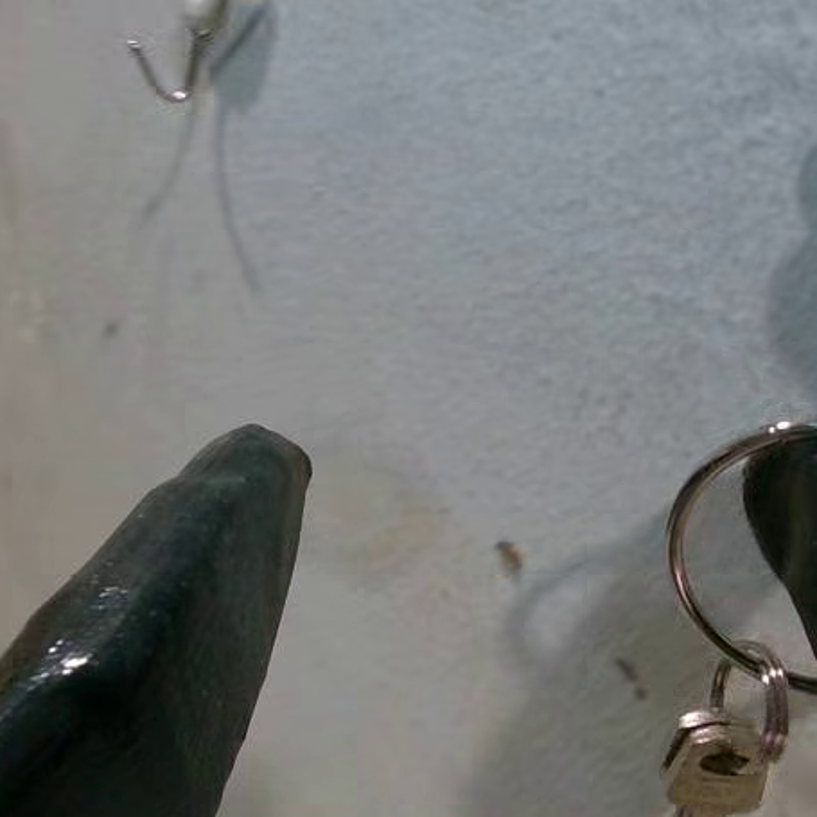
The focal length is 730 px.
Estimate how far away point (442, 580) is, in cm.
17.9
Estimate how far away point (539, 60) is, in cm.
13.6
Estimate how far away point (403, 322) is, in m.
0.174
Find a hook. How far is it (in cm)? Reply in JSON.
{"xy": [198, 26], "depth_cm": 21.9}
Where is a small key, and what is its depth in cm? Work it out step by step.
Pixel: (710, 780)
Opposite edges: (668, 785), (764, 785)
Apparent size = 764 - 668 = 96 px
Physical size ≈ 1.5 cm
Depth = focal length * physical size / apparent size = 730 * 1.5 / 96 = 11.4 cm
